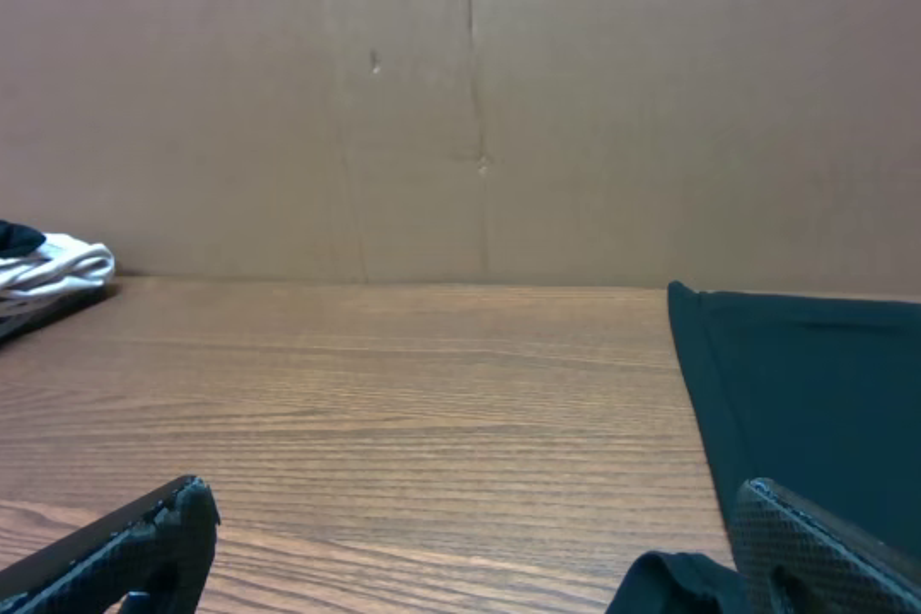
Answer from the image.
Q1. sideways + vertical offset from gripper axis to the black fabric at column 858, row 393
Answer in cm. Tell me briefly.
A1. Go 28.8 cm to the right and 16.0 cm down.

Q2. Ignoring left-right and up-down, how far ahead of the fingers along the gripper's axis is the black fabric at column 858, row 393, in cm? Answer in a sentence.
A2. The axial distance from the jaws to the black fabric at column 858, row 393 is 27.7 cm.

